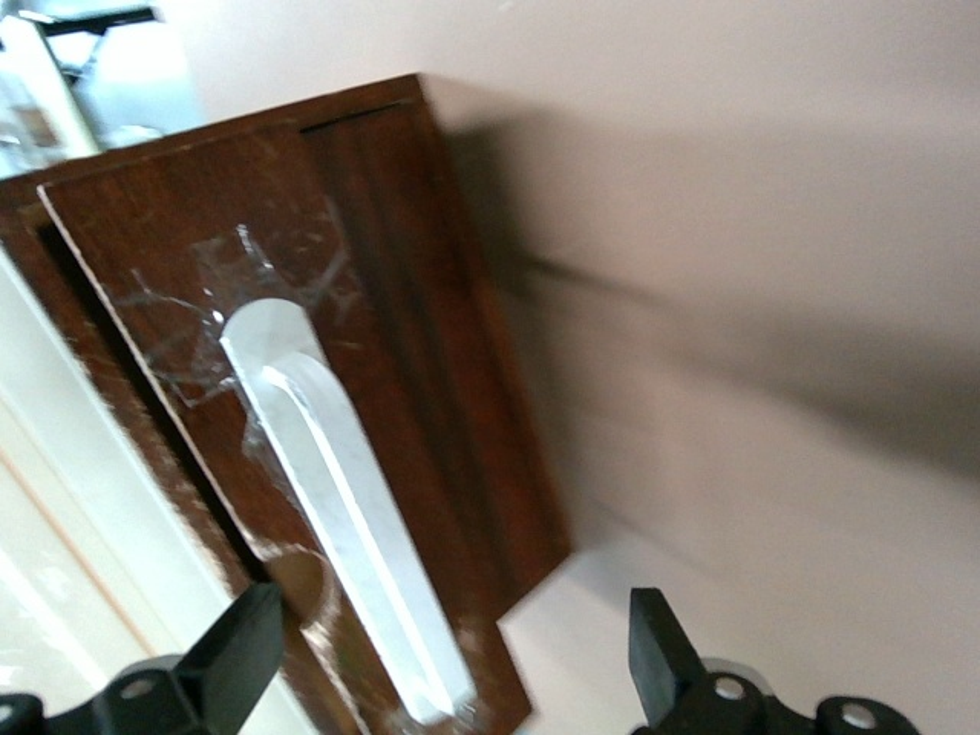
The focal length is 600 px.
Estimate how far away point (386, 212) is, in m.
0.316
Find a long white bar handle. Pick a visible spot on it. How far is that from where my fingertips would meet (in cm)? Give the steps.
Where the fingertips would meet: at (450, 566), depth ≈ 16.3 cm
Long white bar handle: at (345, 507), depth ≈ 25.6 cm
Ahead = object depth - fingertip depth = 25.6 - 16.3 = 9.3 cm
Right of the fingertips ≈ -5.2 cm
Down from the fingertips ≈ 0.4 cm
Total distance = √(ahead² + right² + down²) = √(9.3² + (-5.2)² + 0.4²) = 10.7 cm
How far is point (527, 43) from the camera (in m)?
0.260
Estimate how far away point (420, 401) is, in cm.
35.0
